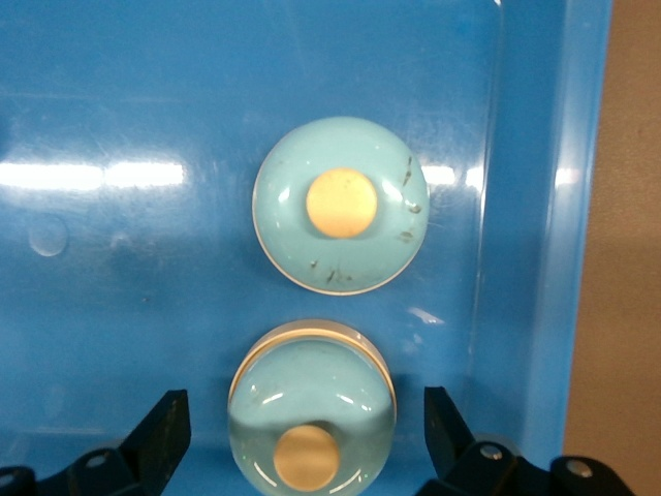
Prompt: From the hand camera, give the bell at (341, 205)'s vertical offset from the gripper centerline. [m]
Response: 0.078 m up

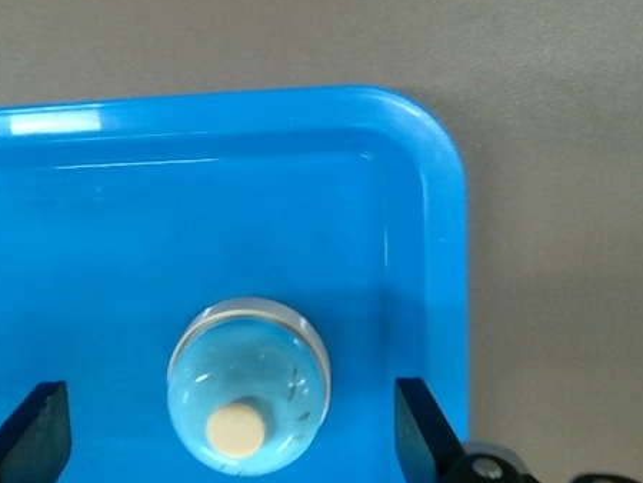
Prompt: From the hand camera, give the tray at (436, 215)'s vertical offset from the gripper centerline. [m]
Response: 0.048 m up

